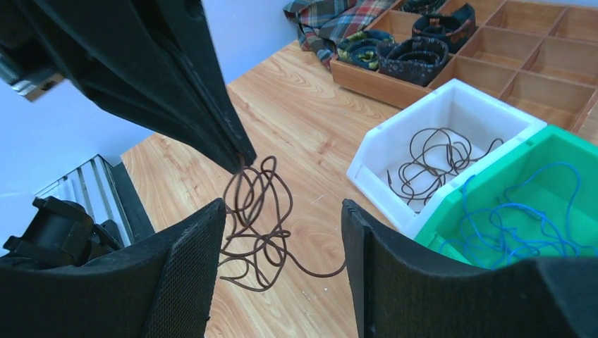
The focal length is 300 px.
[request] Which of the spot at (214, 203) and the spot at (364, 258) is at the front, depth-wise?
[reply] The spot at (364, 258).
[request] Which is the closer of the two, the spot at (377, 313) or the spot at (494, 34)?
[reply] The spot at (377, 313).
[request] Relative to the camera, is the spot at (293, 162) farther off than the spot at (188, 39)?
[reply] Yep.
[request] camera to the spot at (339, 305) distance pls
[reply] ~13 in.
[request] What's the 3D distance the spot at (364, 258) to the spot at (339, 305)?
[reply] ~10 in.
